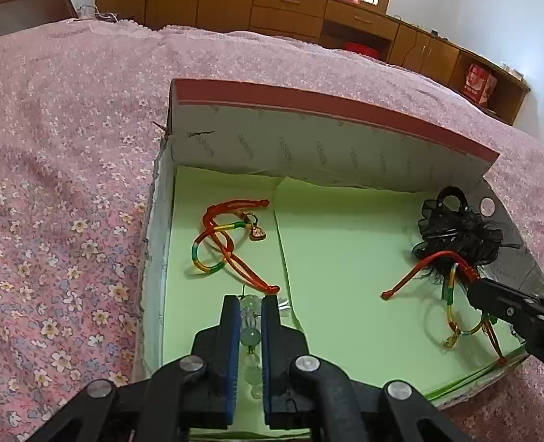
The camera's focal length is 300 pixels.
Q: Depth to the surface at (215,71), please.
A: about 38.4 centimeters
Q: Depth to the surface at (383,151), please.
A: about 20.2 centimeters
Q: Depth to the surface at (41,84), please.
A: about 30.1 centimeters
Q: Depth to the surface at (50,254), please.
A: about 14.2 centimeters
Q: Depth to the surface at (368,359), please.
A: about 14.4 centimeters
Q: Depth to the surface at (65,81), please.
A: about 31.9 centimeters
